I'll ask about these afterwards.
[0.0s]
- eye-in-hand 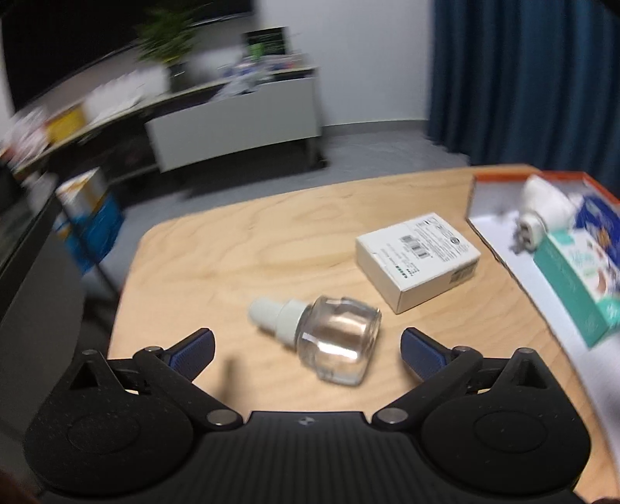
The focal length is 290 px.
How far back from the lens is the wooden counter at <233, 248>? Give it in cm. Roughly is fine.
26 cm

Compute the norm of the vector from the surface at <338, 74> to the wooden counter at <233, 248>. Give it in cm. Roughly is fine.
142 cm

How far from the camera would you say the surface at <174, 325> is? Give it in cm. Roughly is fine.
20 cm

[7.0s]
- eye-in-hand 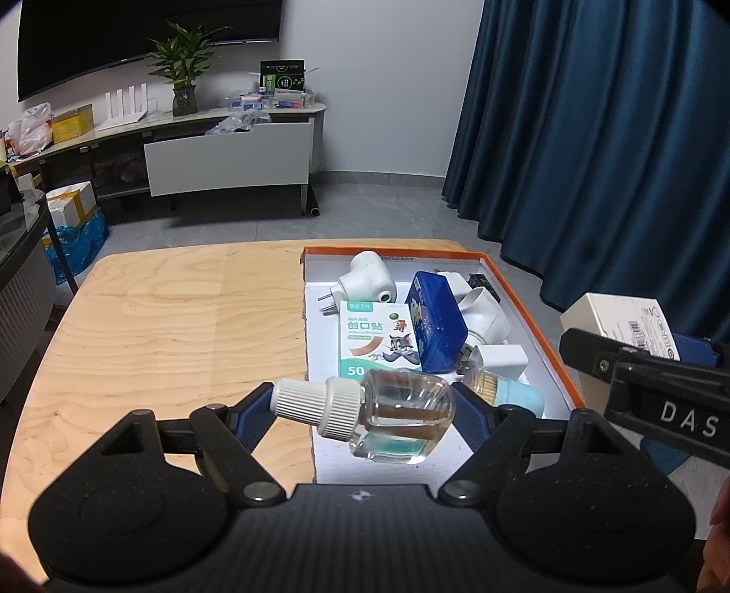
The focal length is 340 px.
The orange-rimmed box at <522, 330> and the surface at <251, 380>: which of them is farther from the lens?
the orange-rimmed box at <522, 330>

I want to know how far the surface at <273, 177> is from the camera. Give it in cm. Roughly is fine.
112 cm

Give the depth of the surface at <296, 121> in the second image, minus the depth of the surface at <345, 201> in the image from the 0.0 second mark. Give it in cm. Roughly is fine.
79 cm

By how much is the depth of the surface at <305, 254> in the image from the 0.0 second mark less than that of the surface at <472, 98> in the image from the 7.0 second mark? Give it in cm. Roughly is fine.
103 cm

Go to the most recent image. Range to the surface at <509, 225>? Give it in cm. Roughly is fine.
127 cm

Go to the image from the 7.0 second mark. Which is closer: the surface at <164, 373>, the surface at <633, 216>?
the surface at <164, 373>

